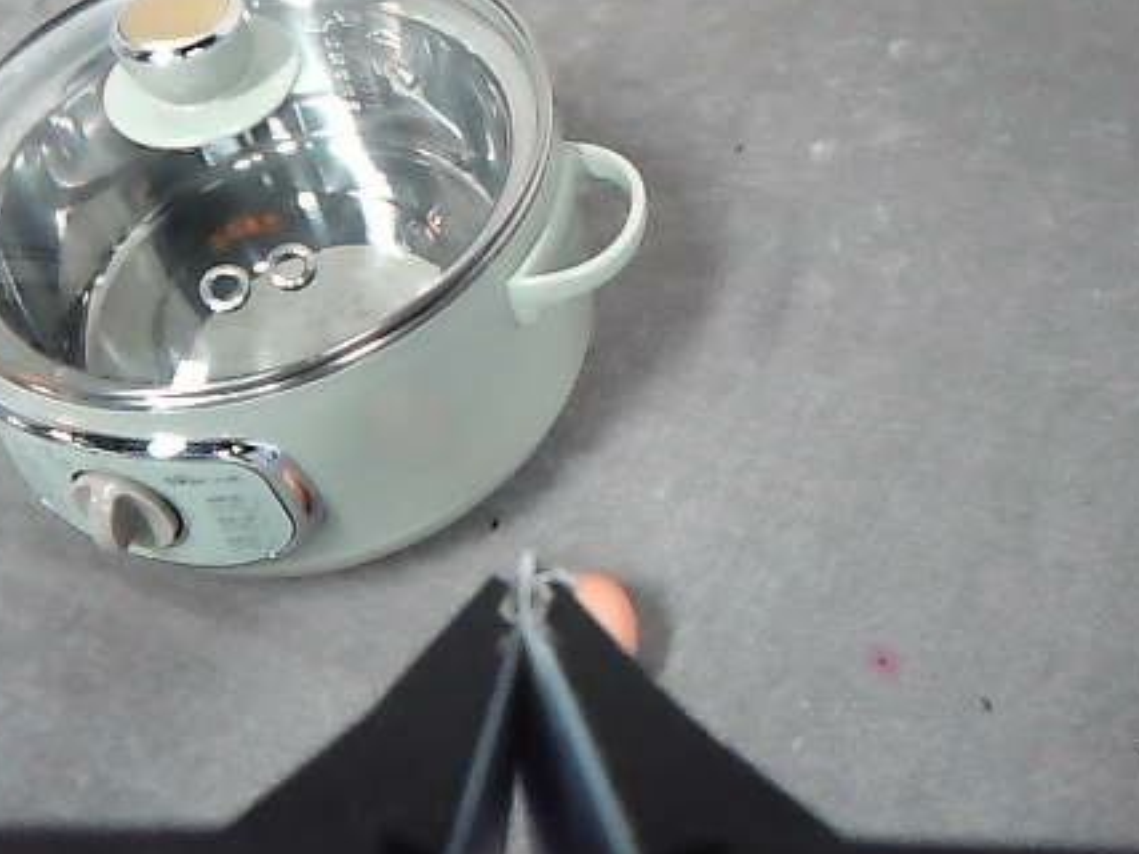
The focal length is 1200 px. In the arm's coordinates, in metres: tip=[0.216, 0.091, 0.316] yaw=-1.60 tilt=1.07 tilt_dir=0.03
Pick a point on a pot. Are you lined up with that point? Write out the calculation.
Pot: pixel (305, 377)
Going straight down, the gripper lands: below the picture
Offset right in the picture ≈ -0.090 m
Offset up in the picture ≈ 0.174 m
Picture right, in the arm's axes = (cos(yaw), sin(yaw)) = (cos(-1.60), sin(-1.60)) = (-0.029, -1.000)
Picture up, in the arm's axes = (-sin(yaw), cos(yaw)) = (1.000, -0.029)
Move = offset right × picture right + offset up × picture up = -0.090 × (-0.029, -1.000) + 0.174 × (1.000, -0.029) = (0.177, 0.085) m
New position = tip + move = (0.216, 0.091) + (0.177, 0.085) = (0.393, 0.176) m
Distance to move = √(0.177² + 0.085²) = 0.196 m
Lined up (within 0.02 m)? 0.196 ≥ 0.02, so no
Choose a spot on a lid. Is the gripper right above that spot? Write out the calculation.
Lid: pixel (238, 164)
Going straight down, the gripper lands: below the picture
Offset right in the picture ≈ -0.151 m
Offset up in the picture ≈ 0.333 m
Picture right, in the arm's axes = (cos(yaw), sin(yaw)) = (cos(-1.60), sin(-1.60)) = (-0.029, -1.000)
Picture up, in the arm's axes = (-sin(yaw), cos(yaw)) = (1.000, -0.029)
Move = offset right × picture right + offset up × picture up = -0.151 × (-0.029, -1.000) + 0.333 × (1.000, -0.029) = (0.337, 0.141) m
New position = tip + move = (0.216, 0.091) + (0.337, 0.141) = (0.553, 0.232) m
Distance to move = √(0.337² + 0.141²) = 0.365 m
Lined up (within 0.02 m)? 0.365 ≥ 0.02, so no
